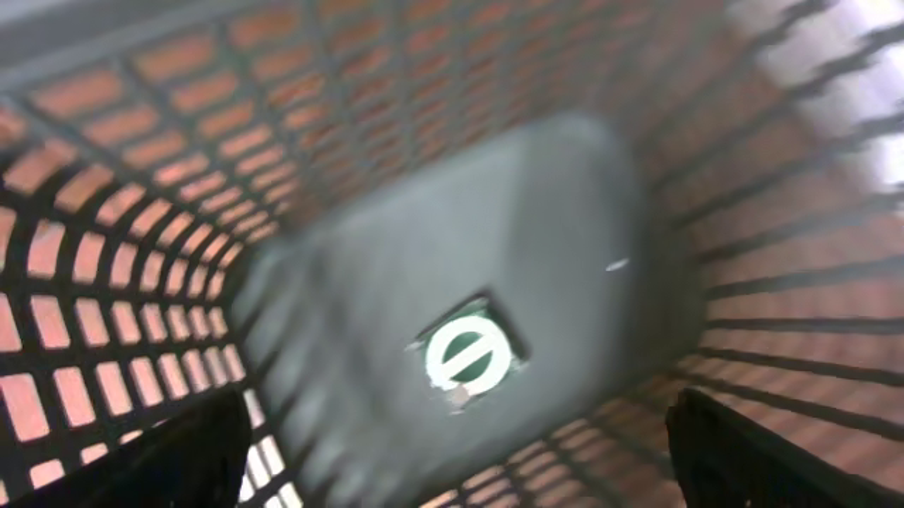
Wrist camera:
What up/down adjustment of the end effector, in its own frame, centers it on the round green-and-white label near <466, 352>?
Go 143 millimetres down.
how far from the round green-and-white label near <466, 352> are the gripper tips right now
It measures 250 millimetres.
